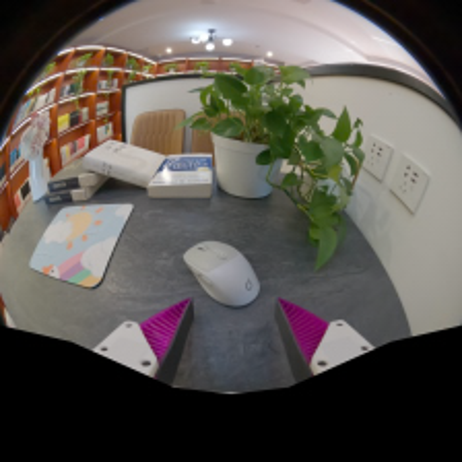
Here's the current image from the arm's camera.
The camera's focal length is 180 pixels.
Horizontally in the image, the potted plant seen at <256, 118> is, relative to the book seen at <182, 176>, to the right.
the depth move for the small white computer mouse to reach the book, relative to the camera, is farther
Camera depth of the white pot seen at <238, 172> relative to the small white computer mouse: farther.
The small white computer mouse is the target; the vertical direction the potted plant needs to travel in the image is down.
